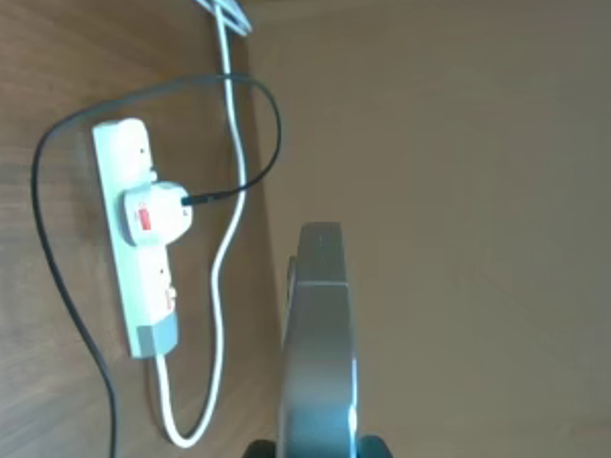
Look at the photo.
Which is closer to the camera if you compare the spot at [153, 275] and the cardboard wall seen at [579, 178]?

That would be the spot at [153, 275].

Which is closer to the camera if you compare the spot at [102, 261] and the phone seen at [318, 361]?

That would be the phone seen at [318, 361].

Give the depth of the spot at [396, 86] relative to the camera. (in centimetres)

Around 89.2 centimetres.

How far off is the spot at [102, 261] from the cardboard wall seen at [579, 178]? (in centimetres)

approx 61.2 centimetres

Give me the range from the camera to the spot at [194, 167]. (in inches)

The camera is 28.6 inches from the spot at [194, 167].

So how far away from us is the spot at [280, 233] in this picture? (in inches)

It's 37.9 inches away.

